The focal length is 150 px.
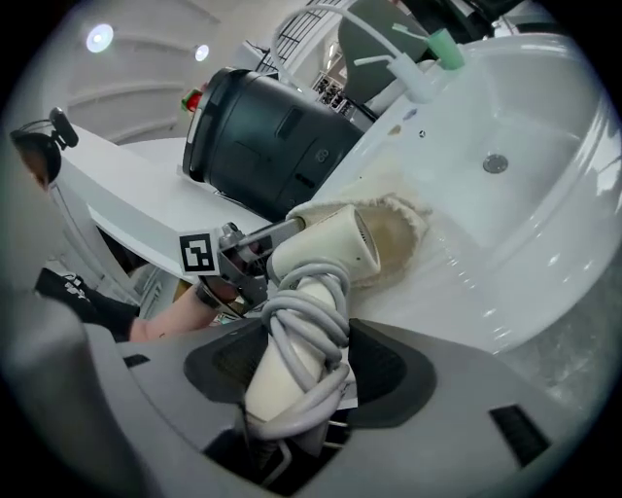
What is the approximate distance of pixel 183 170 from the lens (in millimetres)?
454

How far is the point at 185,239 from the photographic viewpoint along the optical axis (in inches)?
6.86

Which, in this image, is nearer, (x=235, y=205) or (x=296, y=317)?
(x=296, y=317)

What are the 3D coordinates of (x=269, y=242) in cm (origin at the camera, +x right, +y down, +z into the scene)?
(-5.9, -0.7, 21.1)

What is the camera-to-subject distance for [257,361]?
0.074m

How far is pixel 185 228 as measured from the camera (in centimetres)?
37.7

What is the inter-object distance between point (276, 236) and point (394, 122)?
39.9cm

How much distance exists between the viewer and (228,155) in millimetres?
478

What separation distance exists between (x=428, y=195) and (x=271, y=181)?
0.538 m

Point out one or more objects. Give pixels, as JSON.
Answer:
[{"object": "hair dryer", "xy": [330, 248]}]

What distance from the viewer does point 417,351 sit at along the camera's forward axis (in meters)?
0.047

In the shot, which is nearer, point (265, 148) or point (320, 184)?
point (265, 148)

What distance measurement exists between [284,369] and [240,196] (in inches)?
27.37

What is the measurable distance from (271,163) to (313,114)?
0.239 m

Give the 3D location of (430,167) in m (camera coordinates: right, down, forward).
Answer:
(0.218, -0.144, 0.201)

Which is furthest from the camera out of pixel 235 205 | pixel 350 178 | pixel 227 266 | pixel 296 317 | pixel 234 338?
pixel 235 205

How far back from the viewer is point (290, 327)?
78mm

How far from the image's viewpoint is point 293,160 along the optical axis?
0.502 m
